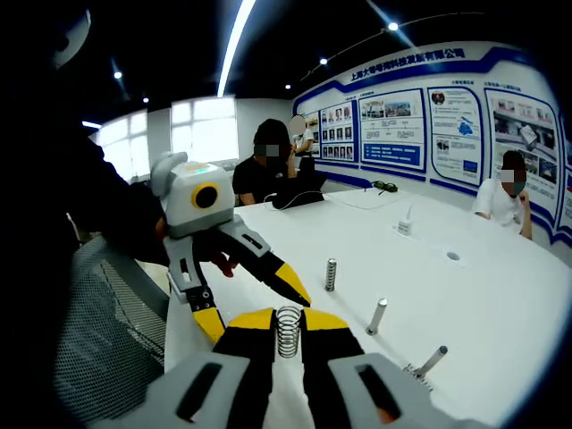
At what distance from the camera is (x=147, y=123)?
10.566 ft

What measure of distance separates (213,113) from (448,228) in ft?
16.358

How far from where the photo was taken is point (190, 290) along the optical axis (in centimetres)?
13.6

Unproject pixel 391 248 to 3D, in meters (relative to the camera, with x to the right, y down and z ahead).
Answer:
(0.245, 0.065, 0.404)

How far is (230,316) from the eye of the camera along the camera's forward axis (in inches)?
9.52

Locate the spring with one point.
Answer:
(287,335)

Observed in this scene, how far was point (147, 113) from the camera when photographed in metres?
3.134

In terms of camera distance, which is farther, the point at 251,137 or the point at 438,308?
the point at 251,137

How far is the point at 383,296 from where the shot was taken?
0.262 meters

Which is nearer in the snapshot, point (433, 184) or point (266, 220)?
point (266, 220)

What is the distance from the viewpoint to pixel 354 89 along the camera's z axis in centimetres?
241.2

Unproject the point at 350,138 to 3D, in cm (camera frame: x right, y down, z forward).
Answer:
(104.0, -139.9, 284.0)

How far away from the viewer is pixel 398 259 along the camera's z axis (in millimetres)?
354

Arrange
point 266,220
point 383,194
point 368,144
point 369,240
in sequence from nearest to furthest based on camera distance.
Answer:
point 369,240 < point 266,220 < point 383,194 < point 368,144

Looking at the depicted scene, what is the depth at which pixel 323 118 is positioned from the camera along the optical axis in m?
3.374

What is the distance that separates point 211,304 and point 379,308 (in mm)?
180

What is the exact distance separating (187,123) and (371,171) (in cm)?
424.0

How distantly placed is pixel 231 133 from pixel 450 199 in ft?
15.244
